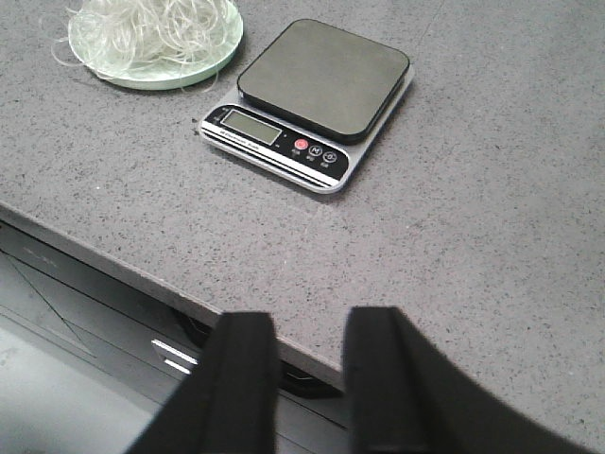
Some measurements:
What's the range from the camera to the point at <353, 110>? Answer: 0.428 m
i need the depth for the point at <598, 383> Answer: 0.330 m
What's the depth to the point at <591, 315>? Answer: 0.361 m
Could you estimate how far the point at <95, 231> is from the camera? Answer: 0.379 m
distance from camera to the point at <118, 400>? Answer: 1.096 m
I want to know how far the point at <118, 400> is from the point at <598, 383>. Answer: 1.042 m
